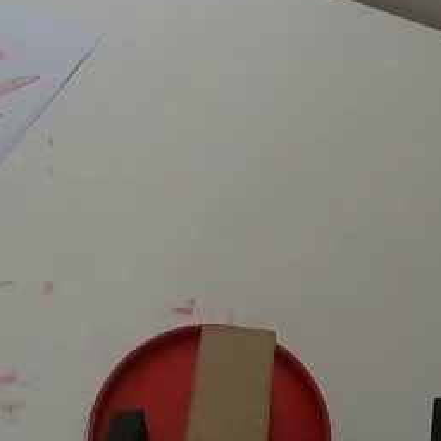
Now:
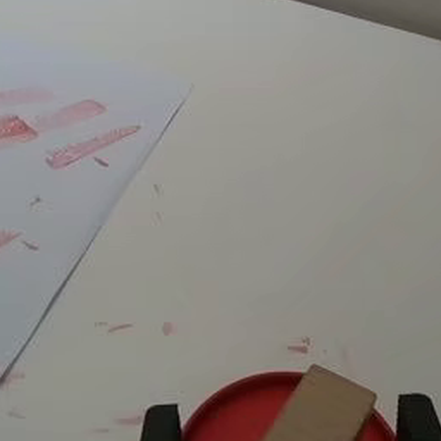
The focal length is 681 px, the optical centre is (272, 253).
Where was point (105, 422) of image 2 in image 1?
out of view
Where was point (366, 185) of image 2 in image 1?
[270, 148]
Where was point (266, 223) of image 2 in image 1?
[163, 182]
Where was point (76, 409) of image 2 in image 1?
out of view
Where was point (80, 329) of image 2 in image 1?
out of view
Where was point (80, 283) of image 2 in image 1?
out of view
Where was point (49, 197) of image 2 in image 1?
out of view
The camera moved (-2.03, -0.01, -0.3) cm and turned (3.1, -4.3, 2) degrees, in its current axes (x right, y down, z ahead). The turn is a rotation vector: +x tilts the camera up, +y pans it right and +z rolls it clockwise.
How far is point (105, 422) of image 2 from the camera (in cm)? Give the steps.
Same point in image 1: out of view, so can't triangulate
Estimated depth ≈ 20.2 cm
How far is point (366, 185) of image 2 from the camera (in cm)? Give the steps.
Same point in image 1: (270, 148)
Lens distortion: small
Corrected for the turn = (270, 148) rotated by (-3.1, 4.3, -2) degrees = (318, 184)
Disparity in x = 318 - 366 = -48 px
Pixels from centre = 318 - 272 = 46 px
Depth = (focal length × move right - pixels from centre × move ahead) / disparity = (681 × (-2.03) - 46 × (-0.3)) / (-48) = (-1382.43 - (-13.8)) / (-48) = -1368.63 / (-48) = 28.5 cm
